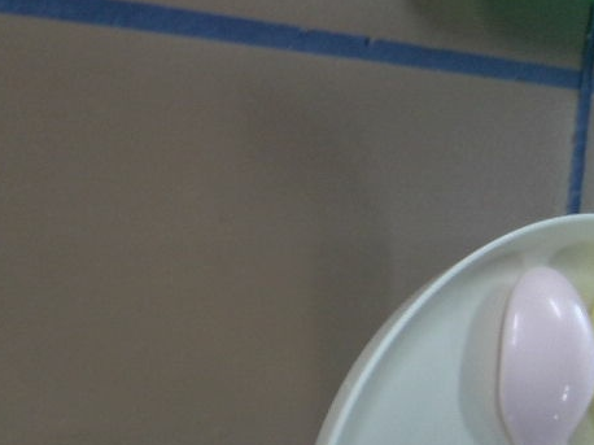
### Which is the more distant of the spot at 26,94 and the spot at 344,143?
spot at 344,143

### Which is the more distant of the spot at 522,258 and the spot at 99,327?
spot at 99,327

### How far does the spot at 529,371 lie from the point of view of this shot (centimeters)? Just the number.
19.1

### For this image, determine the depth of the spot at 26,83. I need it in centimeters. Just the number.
21.5

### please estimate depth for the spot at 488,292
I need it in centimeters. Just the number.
19.3

